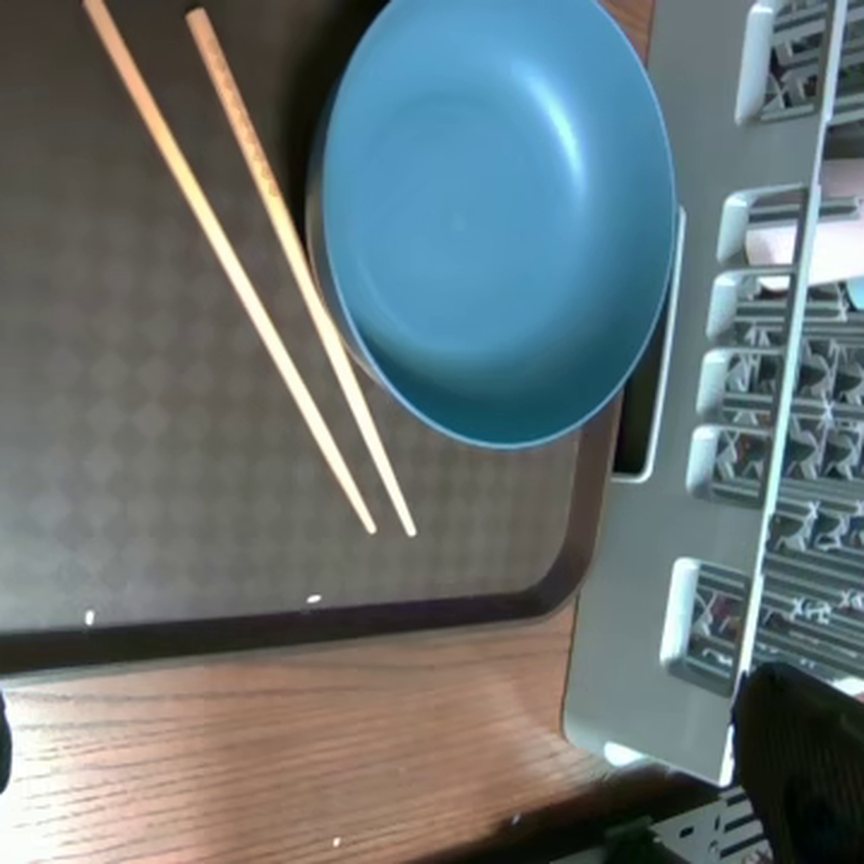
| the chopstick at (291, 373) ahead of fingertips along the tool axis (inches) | 10 |
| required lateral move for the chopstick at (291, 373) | left |
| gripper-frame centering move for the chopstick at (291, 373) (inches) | left by 1, down by 2 |
